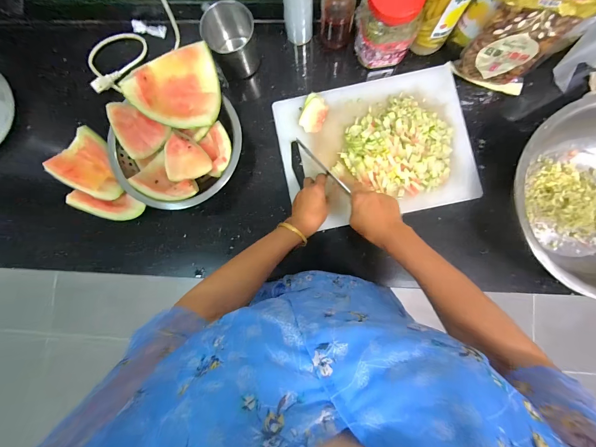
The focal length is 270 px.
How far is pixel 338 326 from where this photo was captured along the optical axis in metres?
0.199

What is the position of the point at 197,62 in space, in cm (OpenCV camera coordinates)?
(-18.5, -29.6, 50.1)

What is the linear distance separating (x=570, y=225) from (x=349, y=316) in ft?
2.086

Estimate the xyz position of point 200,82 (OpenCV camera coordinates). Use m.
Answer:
(-0.186, -0.269, 0.519)

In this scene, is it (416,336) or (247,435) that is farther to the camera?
(416,336)

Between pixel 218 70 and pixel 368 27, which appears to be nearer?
pixel 368 27

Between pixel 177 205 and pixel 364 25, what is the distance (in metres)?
0.510

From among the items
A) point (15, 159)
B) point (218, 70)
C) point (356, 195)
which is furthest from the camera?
point (15, 159)

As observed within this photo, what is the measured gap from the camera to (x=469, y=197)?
0.561 metres

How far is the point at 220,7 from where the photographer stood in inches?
20.33

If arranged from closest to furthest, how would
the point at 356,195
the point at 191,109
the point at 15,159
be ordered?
1. the point at 356,195
2. the point at 191,109
3. the point at 15,159

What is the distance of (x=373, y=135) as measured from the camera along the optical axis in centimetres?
55.6

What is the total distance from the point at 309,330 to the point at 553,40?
0.660m

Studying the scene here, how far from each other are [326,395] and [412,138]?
1.705 feet

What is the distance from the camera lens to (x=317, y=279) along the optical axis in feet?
1.413

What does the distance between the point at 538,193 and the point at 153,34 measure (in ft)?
3.007

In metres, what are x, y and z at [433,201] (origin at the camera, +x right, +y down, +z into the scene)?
(0.281, -0.046, 0.565)

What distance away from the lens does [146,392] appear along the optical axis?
0.181m

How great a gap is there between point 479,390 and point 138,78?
631 mm

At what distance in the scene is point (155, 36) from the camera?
630 millimetres

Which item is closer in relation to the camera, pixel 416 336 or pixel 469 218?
pixel 416 336

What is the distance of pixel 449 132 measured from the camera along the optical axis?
0.564 metres

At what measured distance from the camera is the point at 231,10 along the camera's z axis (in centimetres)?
52.8
